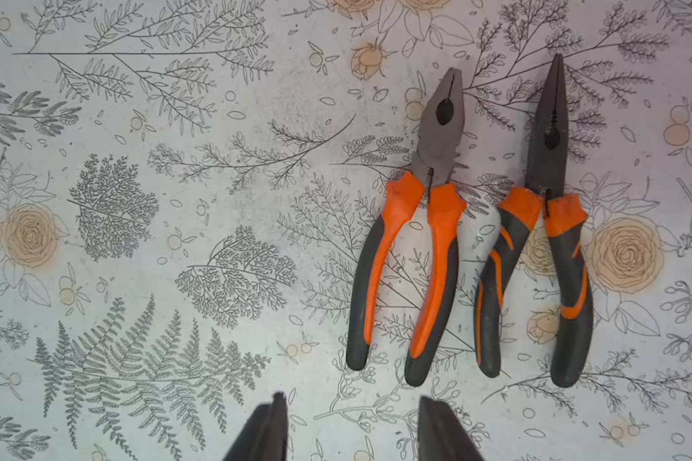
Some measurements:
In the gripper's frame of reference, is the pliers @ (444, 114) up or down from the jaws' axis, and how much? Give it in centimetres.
Up by 3.2 centimetres
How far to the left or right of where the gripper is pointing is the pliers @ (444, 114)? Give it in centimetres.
Right by 5.1 centimetres
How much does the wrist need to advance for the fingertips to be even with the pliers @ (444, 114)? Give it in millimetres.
153 millimetres
